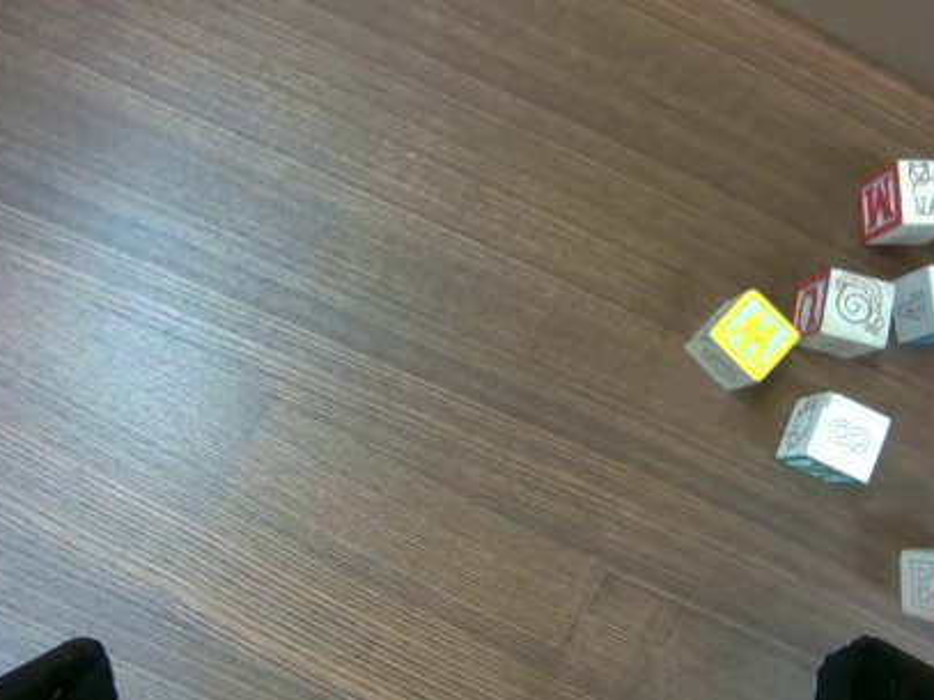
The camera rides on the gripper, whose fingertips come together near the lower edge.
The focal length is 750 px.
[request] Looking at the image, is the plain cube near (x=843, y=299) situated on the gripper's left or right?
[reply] Right.
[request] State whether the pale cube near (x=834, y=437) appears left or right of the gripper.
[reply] Right.
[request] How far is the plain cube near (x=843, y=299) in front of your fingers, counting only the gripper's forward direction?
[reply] 23.8 centimetres.
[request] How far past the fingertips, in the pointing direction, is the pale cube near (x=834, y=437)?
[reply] 20.6 centimetres.
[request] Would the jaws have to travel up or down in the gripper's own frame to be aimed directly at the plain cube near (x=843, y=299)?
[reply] Down.
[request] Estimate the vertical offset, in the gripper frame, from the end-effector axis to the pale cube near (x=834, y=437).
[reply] 7.4 centimetres down.
